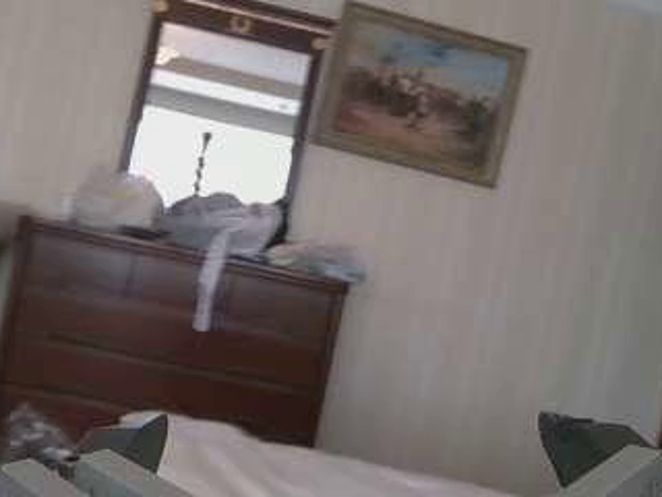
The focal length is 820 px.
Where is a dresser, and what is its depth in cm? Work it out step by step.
Position in the image: (168, 324)
Opposite edges: (1, 333), (323, 391)
Apparent size = sqrt((323 - 1)^2 + (391 - 333)^2) = 327 px
True size: about 114.4 cm
Distance = focal length * true size / apparent size = 820 * 114.4 / 327 = 286.9 cm
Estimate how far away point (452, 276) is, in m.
3.476
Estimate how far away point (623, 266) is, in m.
3.557
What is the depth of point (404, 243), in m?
3.451
